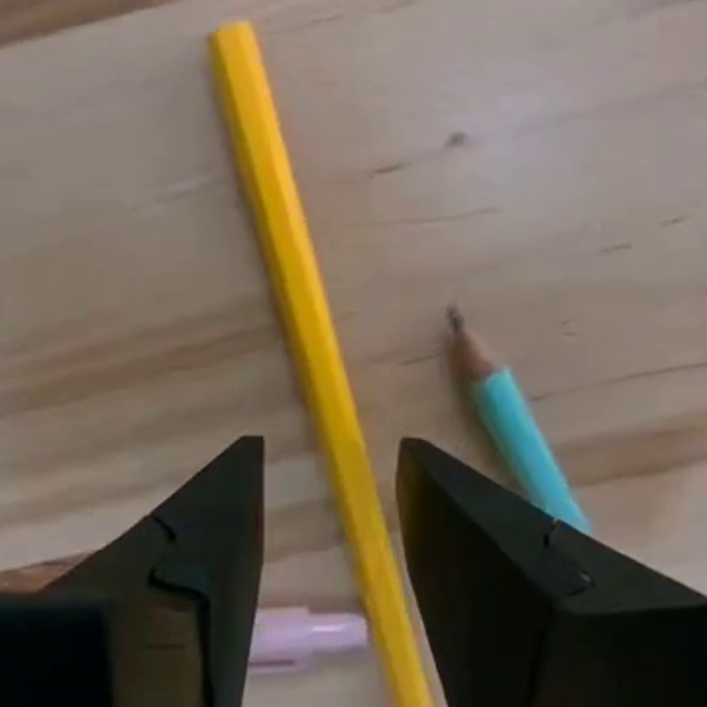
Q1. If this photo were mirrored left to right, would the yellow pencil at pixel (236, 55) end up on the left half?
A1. no

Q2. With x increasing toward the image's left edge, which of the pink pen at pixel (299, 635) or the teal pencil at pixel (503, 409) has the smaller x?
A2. the teal pencil

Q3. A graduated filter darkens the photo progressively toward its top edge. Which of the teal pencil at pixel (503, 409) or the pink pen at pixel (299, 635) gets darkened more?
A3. the teal pencil

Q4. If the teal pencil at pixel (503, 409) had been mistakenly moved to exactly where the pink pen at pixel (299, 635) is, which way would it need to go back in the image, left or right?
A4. right

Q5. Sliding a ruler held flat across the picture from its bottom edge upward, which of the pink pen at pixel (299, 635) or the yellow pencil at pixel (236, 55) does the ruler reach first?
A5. the pink pen

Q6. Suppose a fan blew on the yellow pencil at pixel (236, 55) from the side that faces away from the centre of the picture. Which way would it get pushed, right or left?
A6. right

